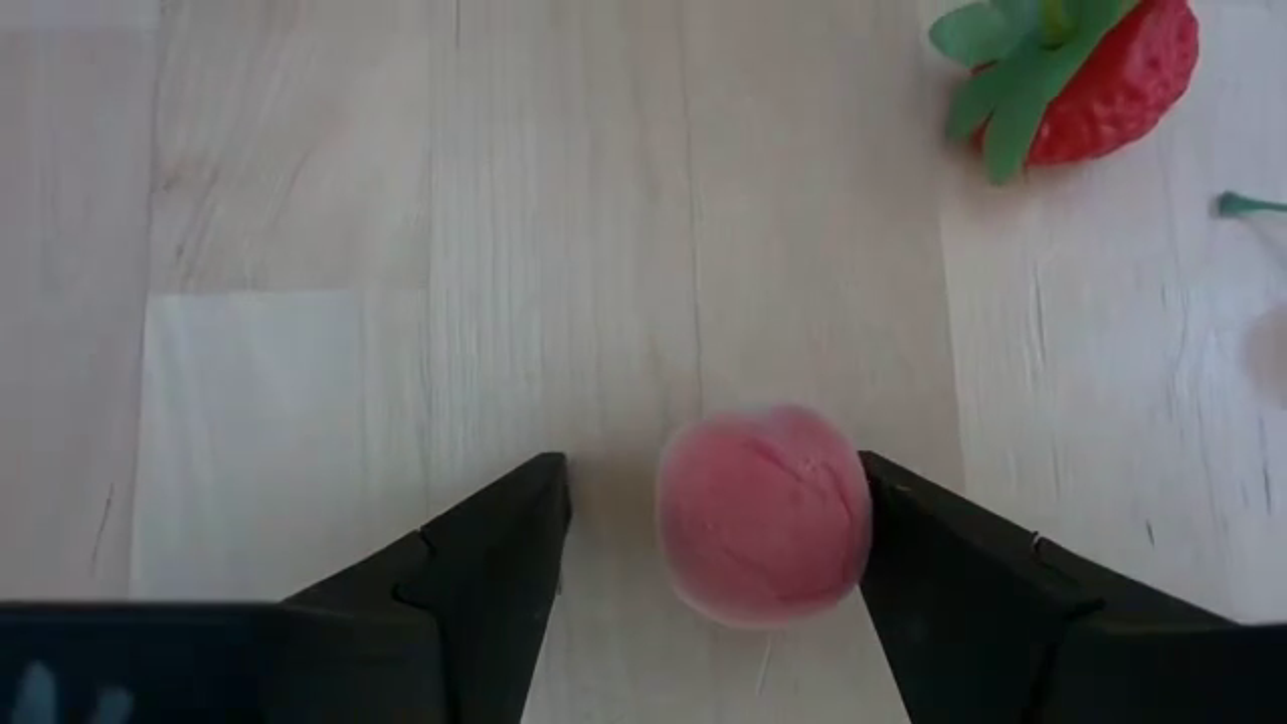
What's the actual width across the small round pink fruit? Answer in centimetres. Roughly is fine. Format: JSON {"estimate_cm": 3}
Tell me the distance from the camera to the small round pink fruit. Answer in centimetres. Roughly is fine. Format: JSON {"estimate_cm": 9}
